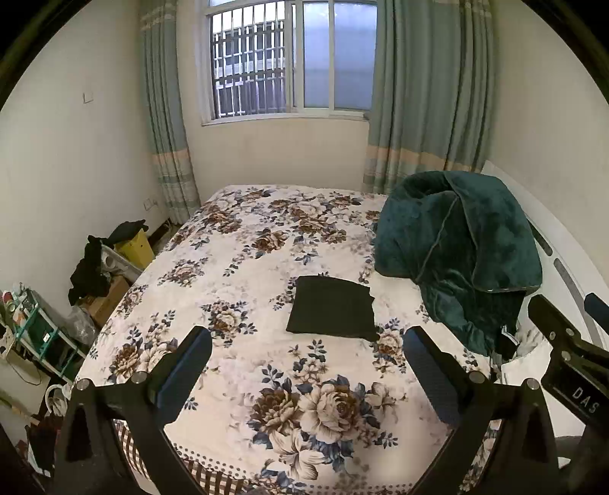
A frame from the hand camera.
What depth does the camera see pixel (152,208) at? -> 1.72 m
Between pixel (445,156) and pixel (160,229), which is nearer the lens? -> pixel (445,156)
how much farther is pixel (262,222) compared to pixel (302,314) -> 0.43 m
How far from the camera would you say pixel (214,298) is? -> 0.81 m
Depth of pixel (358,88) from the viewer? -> 1.27 m
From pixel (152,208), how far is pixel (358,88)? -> 1.98 m
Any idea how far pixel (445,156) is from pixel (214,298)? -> 1.60 m
